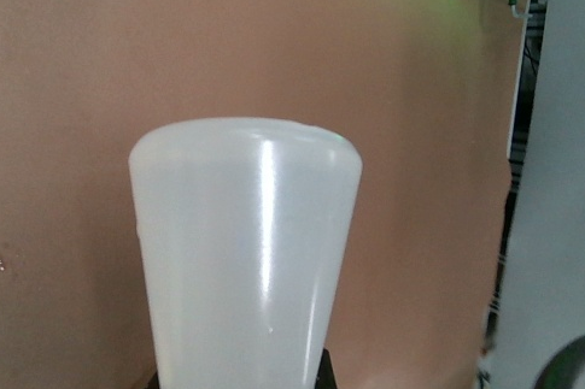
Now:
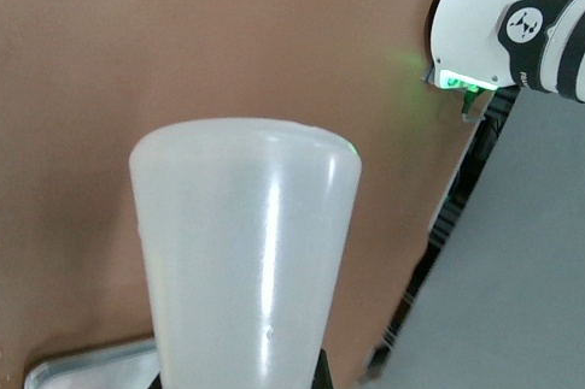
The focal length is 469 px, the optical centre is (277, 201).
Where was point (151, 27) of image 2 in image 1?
out of view
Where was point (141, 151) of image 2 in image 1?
moved
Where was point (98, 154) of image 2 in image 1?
hidden
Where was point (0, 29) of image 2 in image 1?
out of view
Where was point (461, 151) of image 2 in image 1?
[516, 58]
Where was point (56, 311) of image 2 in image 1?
[143, 336]
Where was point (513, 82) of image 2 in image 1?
out of view
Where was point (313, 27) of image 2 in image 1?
out of view
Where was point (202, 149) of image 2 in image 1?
moved
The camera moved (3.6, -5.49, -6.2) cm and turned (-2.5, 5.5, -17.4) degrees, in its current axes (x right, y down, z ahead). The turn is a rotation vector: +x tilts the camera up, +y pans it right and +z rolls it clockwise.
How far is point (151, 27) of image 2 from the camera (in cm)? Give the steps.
Match in image 1: out of view, so can't triangulate
Depth ≈ 38.9 cm
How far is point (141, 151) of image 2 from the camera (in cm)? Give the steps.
Match in image 1: it moved, so can't triangulate
Depth ≈ 12.2 cm
